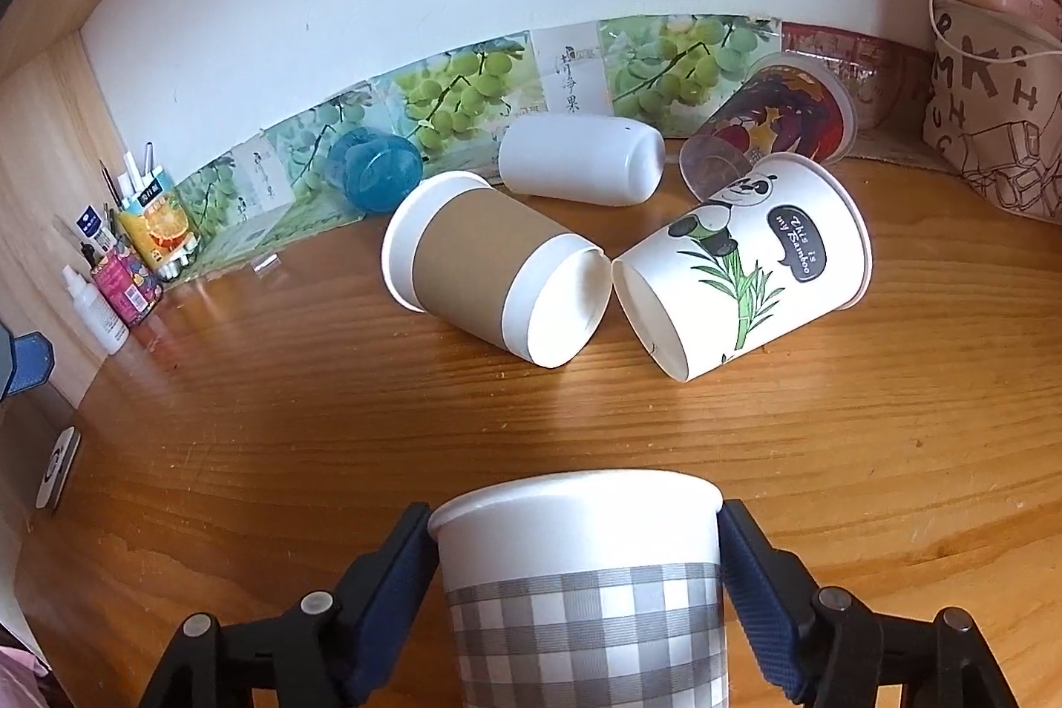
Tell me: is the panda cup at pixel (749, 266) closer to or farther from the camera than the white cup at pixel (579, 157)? closer
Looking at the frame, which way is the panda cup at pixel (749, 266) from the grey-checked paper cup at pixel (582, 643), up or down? up
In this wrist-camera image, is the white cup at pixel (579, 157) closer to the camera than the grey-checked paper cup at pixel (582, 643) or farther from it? farther
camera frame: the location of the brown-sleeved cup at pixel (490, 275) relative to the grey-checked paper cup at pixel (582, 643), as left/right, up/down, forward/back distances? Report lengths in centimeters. 3.4 left / 8.5 up / 9.5 forward
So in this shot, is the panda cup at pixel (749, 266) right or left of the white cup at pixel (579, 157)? right
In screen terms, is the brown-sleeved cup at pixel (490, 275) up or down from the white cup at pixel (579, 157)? down
